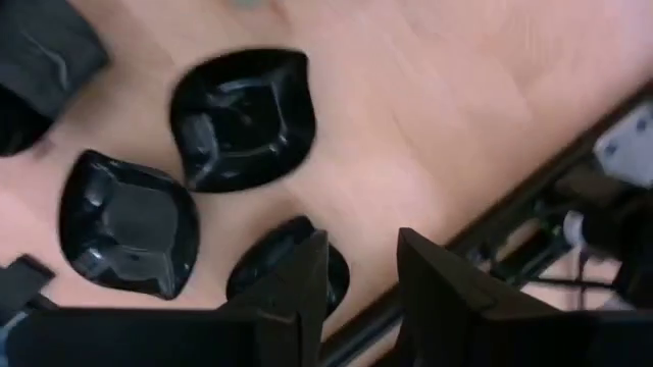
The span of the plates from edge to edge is 82 millimeters.
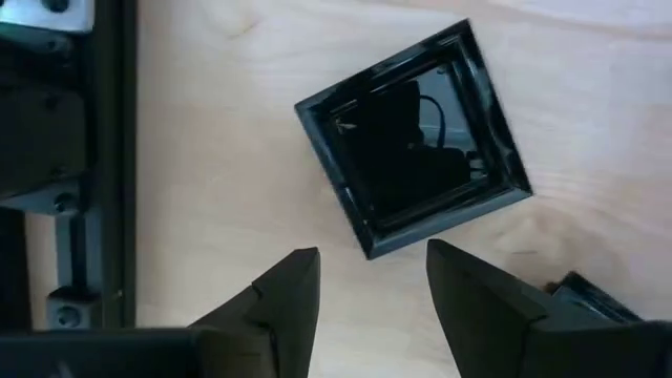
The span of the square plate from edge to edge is 71 millimeters.
